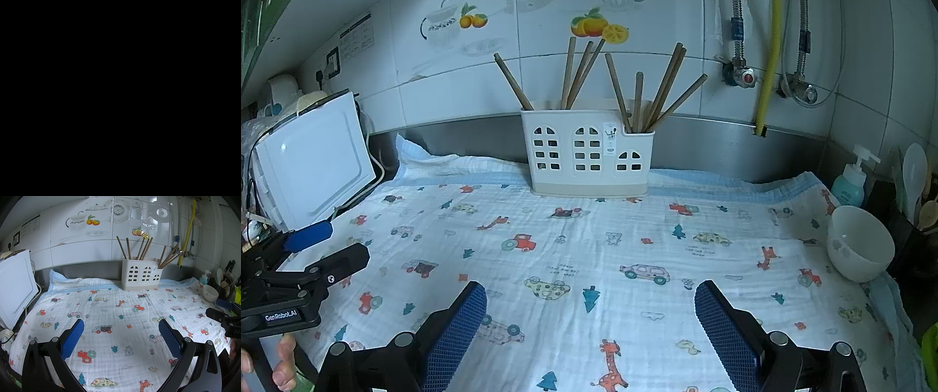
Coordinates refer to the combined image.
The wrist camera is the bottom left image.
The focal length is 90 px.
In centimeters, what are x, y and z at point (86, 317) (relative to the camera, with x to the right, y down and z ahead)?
(-10.8, 7.5, 26.9)

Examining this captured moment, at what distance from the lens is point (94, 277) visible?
45.7 centimetres

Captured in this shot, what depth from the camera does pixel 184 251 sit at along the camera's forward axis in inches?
18.77

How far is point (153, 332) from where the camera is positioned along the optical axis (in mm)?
234

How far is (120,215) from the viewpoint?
12.93 inches

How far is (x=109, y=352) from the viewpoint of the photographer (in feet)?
0.600

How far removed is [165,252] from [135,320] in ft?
1.452

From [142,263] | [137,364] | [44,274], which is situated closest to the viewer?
[137,364]

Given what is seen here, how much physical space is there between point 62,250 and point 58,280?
0.154 m

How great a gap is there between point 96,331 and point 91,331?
0.017 meters

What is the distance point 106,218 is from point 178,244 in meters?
0.425

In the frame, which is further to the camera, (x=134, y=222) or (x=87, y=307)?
(x=134, y=222)

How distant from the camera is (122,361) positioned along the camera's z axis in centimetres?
16.4

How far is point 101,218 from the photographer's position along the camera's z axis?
0.322 meters

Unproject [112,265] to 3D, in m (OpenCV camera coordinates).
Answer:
(-0.044, -0.139, 0.446)

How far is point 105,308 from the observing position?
31.0cm

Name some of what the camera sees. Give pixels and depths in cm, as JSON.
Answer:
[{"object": "patterned white cloth", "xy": [113, 317], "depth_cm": 28.0}, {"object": "white utensil holder", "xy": [141, 274], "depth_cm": 38.3}]

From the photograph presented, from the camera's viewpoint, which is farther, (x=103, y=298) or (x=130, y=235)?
(x=130, y=235)
